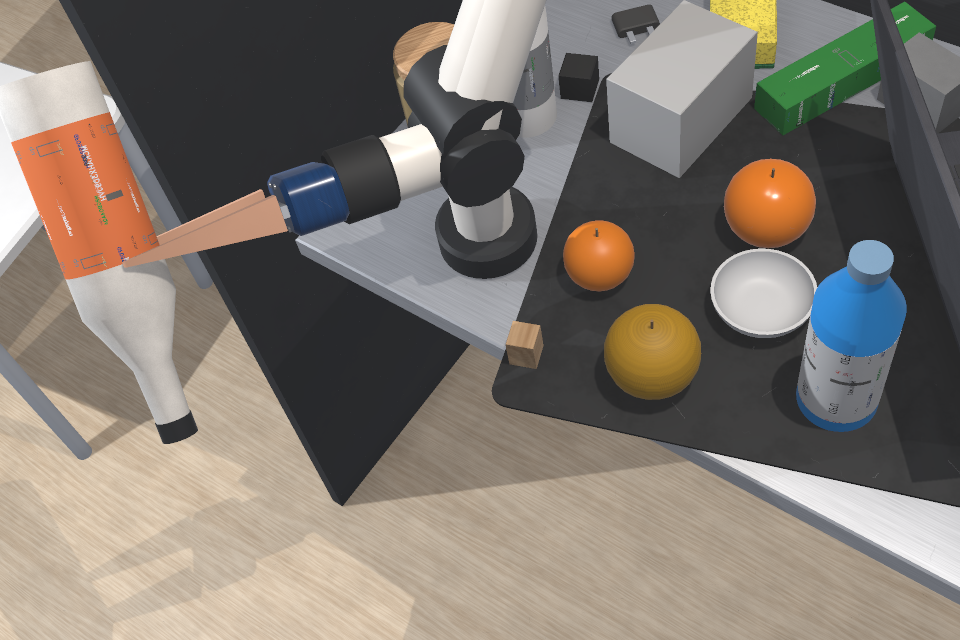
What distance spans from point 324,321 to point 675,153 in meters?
0.652

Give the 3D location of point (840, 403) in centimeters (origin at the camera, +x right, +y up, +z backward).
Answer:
(28.6, -6.6, -93.7)

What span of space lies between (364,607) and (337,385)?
1.165 feet

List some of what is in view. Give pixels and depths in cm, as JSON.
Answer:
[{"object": "box", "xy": [681, 87], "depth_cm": 108.6}]

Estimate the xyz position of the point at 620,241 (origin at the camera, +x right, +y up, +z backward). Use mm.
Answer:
(124, 69, -1044)

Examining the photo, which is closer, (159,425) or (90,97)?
(90,97)

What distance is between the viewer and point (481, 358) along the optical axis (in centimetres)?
202.1

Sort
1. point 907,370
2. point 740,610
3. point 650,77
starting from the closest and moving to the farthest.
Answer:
point 907,370
point 650,77
point 740,610

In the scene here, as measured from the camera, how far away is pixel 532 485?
1.878 meters

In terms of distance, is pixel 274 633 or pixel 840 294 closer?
pixel 840 294

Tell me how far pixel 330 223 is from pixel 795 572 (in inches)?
43.35

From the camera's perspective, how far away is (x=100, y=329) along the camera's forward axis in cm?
91.2

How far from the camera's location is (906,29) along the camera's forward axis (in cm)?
116.0

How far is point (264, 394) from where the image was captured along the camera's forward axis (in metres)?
2.038

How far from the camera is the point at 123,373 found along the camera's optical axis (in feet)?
6.892

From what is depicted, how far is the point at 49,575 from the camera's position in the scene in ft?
6.235

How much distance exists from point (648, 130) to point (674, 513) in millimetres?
860

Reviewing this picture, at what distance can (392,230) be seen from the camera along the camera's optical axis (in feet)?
3.795
